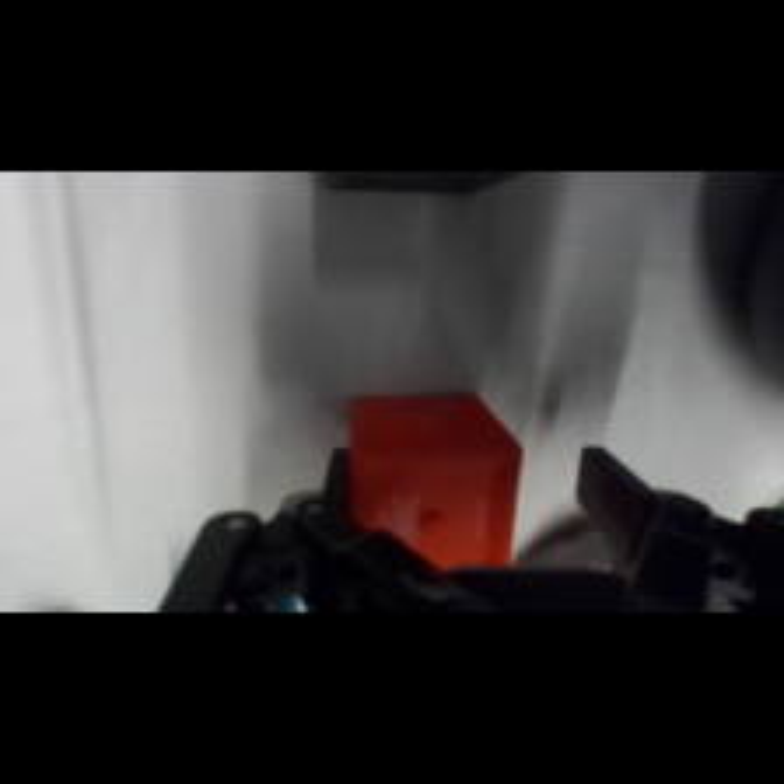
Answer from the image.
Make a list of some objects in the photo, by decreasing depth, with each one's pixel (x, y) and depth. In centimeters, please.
1. black round object: [743, 211]; 16.0 cm
2. red cube: [439, 474]; 12.5 cm

